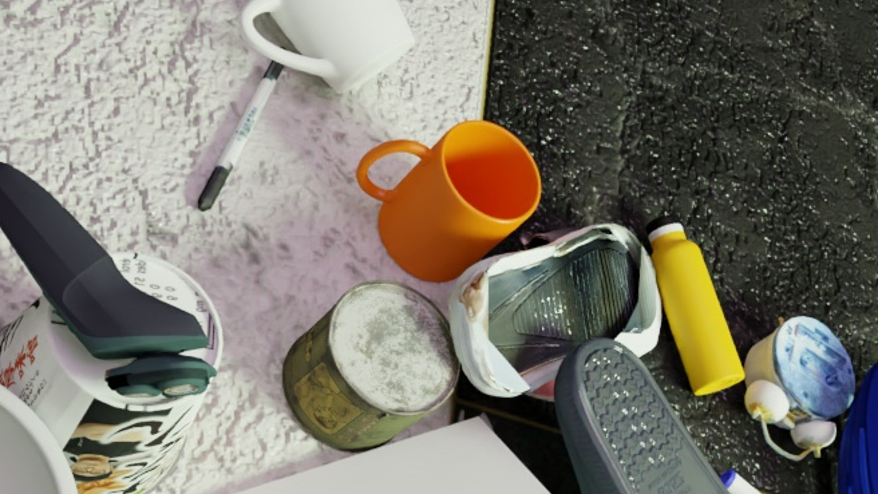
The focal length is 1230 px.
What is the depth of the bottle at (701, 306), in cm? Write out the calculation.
Opposite edges: (658, 218), (721, 391)
Actual span across the view ≈ 14.7 cm
Span in the image = √((721 − 658)² + (391 − 218)²) = 184 px
Depth = focal length × actual span / span in the image = 1230 × 14.7 / 184 = 98.3 cm
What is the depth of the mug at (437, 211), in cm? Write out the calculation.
Opposite edges: (377, 229), (536, 164)
Actual span across the view ≈ 11.8 cm
Span in the image = √((536 − 377)² + (229 − 164)²) = 172 px
Depth = focal length × actual span / span in the image = 1230 × 11.8 / 172 = 84.4 cm
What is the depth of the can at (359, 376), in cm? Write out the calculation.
Opposite edges: (300, 425), (441, 312)
Actual span across the view ≈ 11.4 cm
Span in the image = √((441 − 300)² + (425 − 312)²) = 181 px
Depth = focal length × actual span / span in the image = 1230 × 11.4 / 181 = 77.5 cm
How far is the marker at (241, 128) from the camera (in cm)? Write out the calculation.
Opposite edges: (277, 61), (201, 211)
Actual span across the view ≈ 11.2 cm
Span in the image = √((277 − 201)² + (211 − 61)²) = 168 px
Depth = focal length × actual span / span in the image = 1230 × 11.2 / 168 = 82.0 cm
